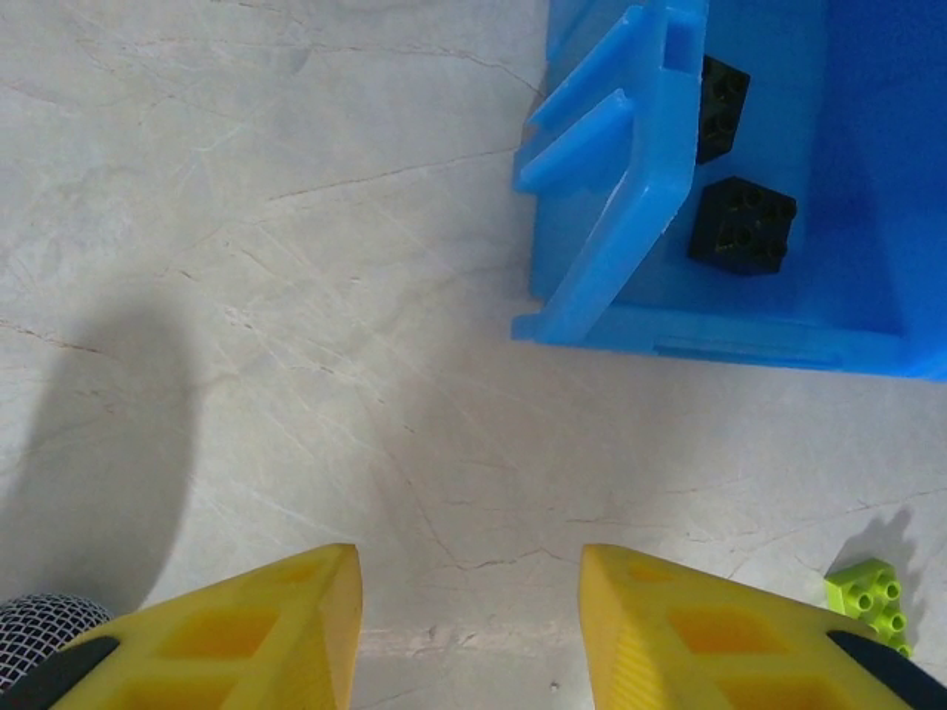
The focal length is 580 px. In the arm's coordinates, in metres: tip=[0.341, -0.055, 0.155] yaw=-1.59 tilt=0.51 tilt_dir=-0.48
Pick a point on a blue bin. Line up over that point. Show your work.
Blue bin: pixel (844, 124)
Going straight down, the gripper lands at: (381, 449)
Offset right in the image ≈ 0.190 m
Offset up in the image ≈ 0.133 m
Image right, in the arm's axes = (cos(yaw), sin(yaw)) = (cos(-1.59), sin(-1.59)) = (-0.019, -1.000)
Image up, in the arm's axes = (-sin(yaw), cos(yaw)) = (1.000, -0.019)
Move = offset right × image right + offset up × image up = 0.190 × (-0.019, -1.000) + 0.133 × (1.000, -0.019) = (0.129, -0.193) m
Target = tip + move = (0.341, -0.055) + (0.129, -0.193) = (0.470, -0.248) m
Length of the move = √(0.129² + (-0.193)²) = 0.232 m
Lined up before moving (within 0.02 m)? 0.232 ≥ 0.02, so no
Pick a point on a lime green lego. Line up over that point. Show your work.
Lime green lego: pixel (863, 592)
Going straight down, the gripper lands at: (381, 449)
Offset right in the image ≈ 0.217 m
Offset up in the image ≈ -0.073 m
Image right, in the arm's axes = (cos(yaw), sin(yaw)) = (cos(-1.59), sin(-1.59)) = (-0.019, -1.000)
Image up, in the arm's axes = (-sin(yaw), cos(yaw)) = (1.000, -0.019)
Move = offset right × image right + offset up × image up = 0.217 × (-0.019, -1.000) + (-0.073) × (1.000, -0.019) = (-0.077, -0.216) m
Target = tip + move = (0.341, -0.055) + (-0.077, -0.216) = (0.264, -0.271) m
Length of the move = √((-0.077)² + (-0.216)²) = 0.229 m
Lined up before moving (within 0.02 m)? 0.229 ≥ 0.02, so no
